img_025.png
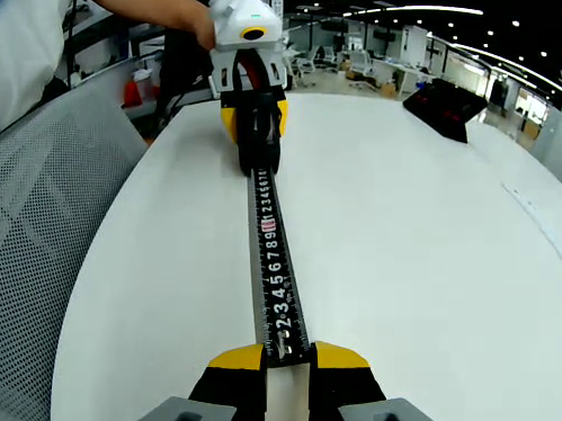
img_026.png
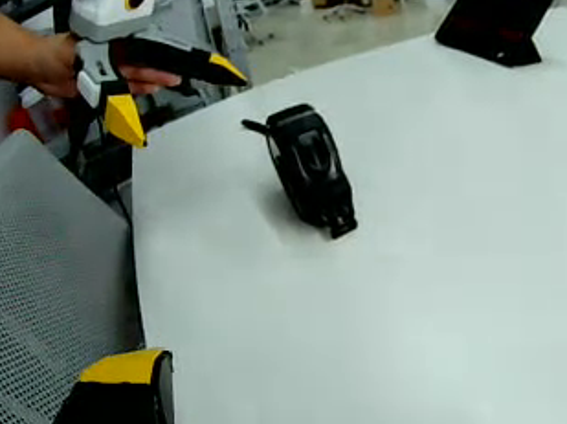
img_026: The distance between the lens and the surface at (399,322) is 22.7 cm.
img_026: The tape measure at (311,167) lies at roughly 30.2 cm from the camera.
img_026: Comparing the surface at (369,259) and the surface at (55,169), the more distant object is the surface at (55,169).
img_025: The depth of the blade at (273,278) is 15.3 cm.
